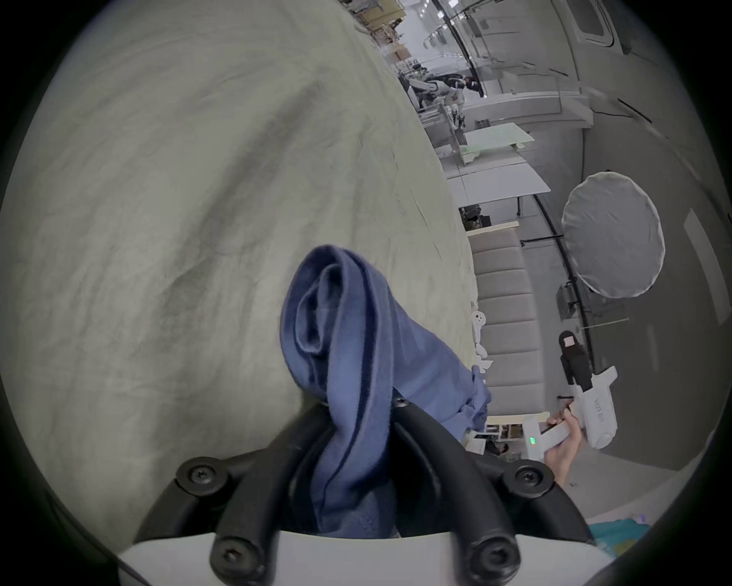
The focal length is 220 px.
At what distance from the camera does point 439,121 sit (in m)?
3.111

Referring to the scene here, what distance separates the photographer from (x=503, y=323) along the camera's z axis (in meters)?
1.013

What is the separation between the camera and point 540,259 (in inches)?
231.83

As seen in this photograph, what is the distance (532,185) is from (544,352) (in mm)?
2600

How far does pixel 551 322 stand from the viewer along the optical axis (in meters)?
4.832

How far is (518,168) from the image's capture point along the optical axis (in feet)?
8.152

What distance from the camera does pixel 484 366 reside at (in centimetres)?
87.4

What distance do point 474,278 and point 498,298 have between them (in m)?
0.191

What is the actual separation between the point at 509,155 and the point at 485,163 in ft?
1.786

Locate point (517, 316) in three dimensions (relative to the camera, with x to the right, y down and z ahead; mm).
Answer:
(811, 118, 982)

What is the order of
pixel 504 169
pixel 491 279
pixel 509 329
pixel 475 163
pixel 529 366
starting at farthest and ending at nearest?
pixel 475 163 → pixel 504 169 → pixel 491 279 → pixel 509 329 → pixel 529 366

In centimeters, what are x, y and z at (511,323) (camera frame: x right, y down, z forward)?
(77.7, 15.8, 98.8)

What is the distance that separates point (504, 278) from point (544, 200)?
27.114 ft

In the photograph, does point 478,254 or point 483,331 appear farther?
point 478,254

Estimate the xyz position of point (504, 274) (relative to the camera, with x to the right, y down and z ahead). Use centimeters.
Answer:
(81.1, -11.7, 110.4)

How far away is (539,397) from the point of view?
2.528ft

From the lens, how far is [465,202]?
8.794ft

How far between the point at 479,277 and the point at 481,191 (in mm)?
2235

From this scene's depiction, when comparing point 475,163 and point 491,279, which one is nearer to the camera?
point 491,279

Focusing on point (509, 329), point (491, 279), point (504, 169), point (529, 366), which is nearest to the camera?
point (529, 366)

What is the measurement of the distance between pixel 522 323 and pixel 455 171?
331.5cm

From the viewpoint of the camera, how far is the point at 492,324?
104.7cm

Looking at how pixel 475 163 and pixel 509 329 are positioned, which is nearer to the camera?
pixel 509 329
